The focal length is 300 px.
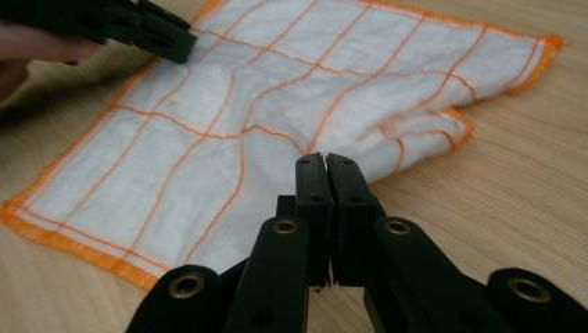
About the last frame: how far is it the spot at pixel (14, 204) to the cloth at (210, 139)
around 11.6 cm
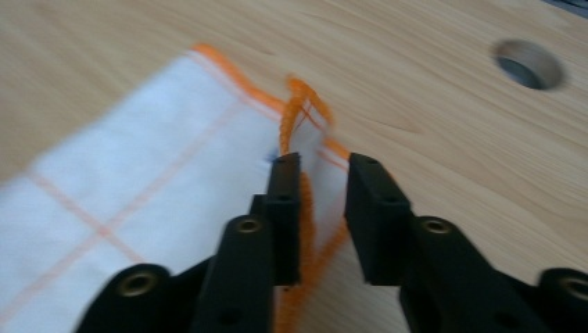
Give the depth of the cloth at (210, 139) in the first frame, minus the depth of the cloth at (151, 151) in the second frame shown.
3.8 cm
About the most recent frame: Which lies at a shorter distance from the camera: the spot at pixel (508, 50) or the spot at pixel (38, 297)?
the spot at pixel (38, 297)
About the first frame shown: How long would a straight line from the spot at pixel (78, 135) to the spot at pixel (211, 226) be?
around 12.7 cm
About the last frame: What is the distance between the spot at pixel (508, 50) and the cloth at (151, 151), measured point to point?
around 24.7 cm
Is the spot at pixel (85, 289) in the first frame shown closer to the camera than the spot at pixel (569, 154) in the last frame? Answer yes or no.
yes
